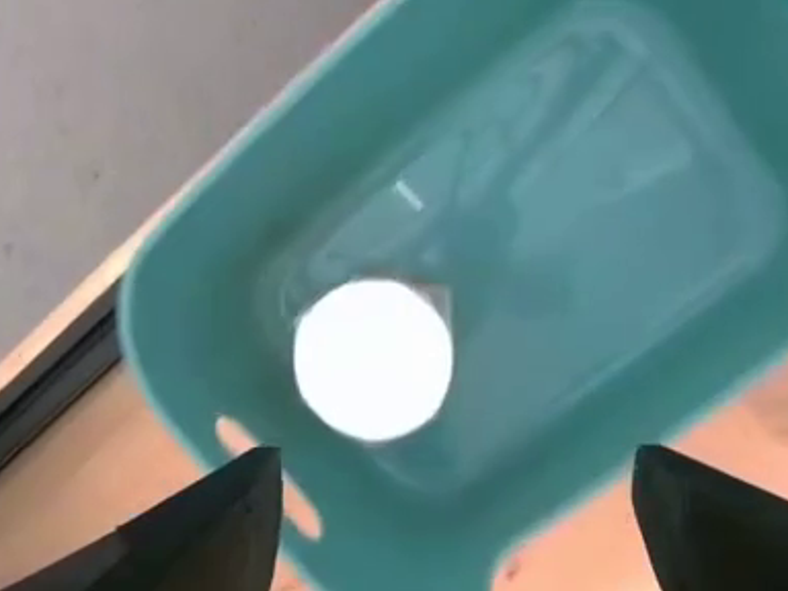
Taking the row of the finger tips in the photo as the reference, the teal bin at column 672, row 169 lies above it.
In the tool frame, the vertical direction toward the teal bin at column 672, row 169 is up.
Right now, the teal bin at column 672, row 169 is 171 mm from the gripper tips.
